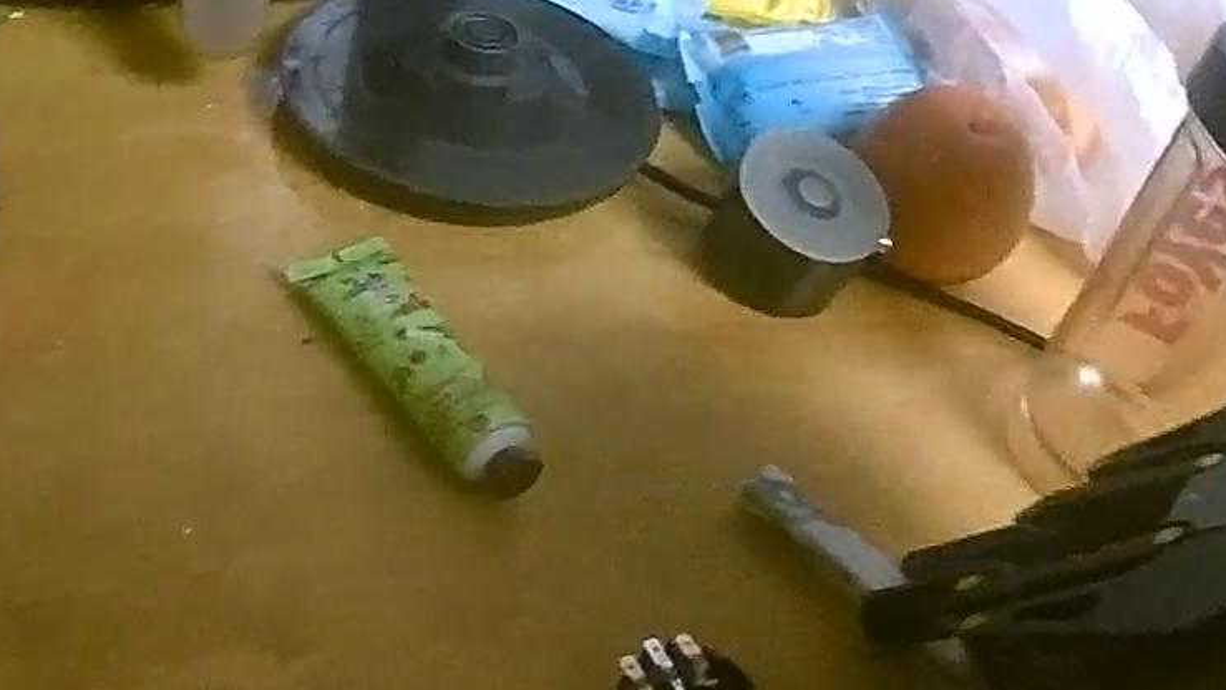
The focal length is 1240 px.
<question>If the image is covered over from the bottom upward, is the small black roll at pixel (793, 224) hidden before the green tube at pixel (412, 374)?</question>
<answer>no</answer>
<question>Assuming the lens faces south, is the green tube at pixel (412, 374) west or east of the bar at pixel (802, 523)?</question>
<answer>east</answer>
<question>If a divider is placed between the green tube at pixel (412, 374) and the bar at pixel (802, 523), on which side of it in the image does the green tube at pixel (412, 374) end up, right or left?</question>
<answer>left</answer>
